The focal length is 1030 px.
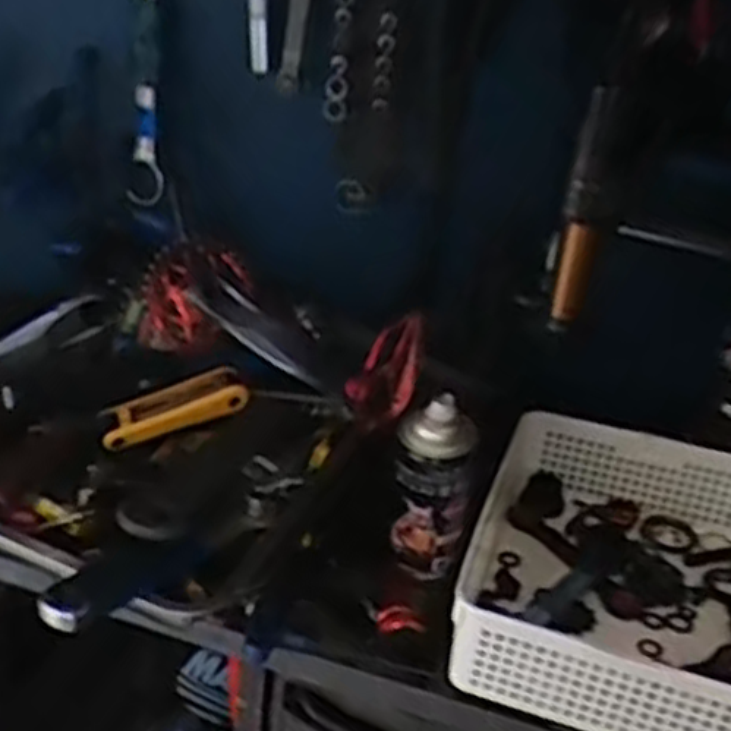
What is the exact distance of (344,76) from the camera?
38.88 inches

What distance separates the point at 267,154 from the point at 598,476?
463 millimetres

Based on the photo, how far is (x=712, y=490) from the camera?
96.5cm

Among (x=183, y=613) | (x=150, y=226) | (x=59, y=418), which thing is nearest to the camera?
(x=183, y=613)

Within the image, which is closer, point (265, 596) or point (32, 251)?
point (265, 596)

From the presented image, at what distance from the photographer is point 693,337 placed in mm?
935

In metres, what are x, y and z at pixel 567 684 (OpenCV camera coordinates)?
(0.141, 0.223, 0.712)

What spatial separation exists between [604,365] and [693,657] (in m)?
0.263

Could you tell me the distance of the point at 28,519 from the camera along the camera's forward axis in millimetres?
784

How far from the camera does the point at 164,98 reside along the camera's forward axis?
1072mm

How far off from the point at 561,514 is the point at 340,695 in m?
0.310

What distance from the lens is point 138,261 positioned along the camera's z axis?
44.42 inches

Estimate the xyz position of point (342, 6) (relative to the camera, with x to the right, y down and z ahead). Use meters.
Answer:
(-0.022, -0.329, 0.970)

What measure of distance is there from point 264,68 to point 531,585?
55.1 centimetres

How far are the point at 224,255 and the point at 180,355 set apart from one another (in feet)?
0.406

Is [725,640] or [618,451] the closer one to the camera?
[725,640]

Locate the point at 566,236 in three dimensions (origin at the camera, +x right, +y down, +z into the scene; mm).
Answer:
(143, -92, 751)

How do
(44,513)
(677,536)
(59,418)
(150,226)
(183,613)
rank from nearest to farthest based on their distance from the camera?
(183,613), (44,513), (59,418), (677,536), (150,226)

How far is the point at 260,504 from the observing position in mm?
807

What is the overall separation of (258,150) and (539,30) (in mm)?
324

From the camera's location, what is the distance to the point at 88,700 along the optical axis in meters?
1.423

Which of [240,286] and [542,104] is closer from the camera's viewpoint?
[542,104]

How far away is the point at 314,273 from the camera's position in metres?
1.121
